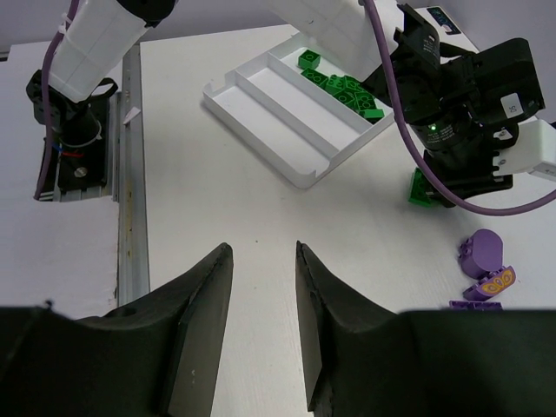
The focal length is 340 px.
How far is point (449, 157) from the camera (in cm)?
39.5
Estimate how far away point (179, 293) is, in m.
0.09
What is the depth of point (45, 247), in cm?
46.8
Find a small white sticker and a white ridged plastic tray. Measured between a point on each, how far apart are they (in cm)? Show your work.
Small white sticker: at (511, 106), depth ≈ 32.0 cm
White ridged plastic tray: at (276, 111), depth ≈ 59.8 cm
Difference in the image plane ≈ 23.8 cm
Depth difference = 59.8 - 32.0 = 27.8 cm
Total distance = sqrt(difference in the image plane^2 + depth difference^2) = sqrt(23.8^2 + 27.8^2) = 36.6 cm
